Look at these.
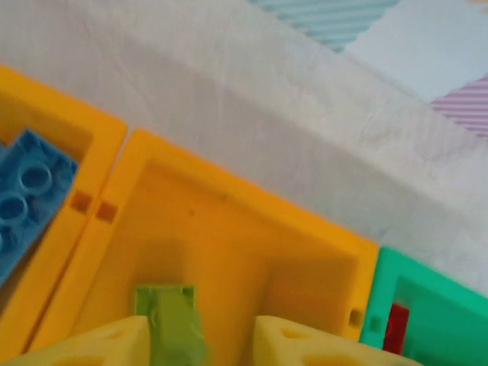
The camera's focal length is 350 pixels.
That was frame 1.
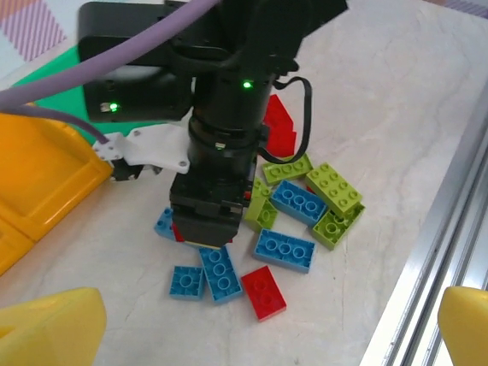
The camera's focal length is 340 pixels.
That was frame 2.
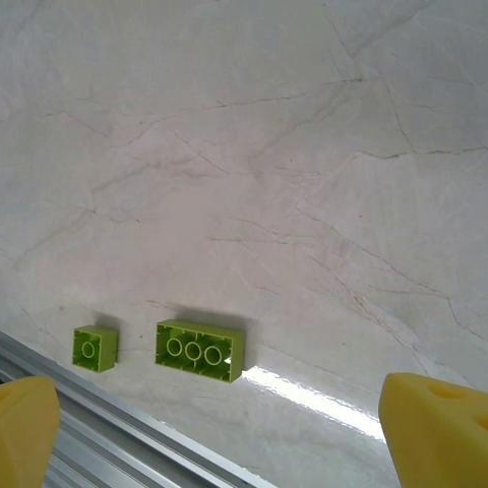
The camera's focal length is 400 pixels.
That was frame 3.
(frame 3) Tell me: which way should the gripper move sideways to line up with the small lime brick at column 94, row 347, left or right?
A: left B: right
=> A: left
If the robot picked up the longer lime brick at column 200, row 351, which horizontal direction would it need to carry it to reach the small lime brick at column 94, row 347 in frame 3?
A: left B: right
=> A: left
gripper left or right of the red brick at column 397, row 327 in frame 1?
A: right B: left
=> B: left
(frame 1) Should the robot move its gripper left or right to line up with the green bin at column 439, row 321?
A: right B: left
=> A: right
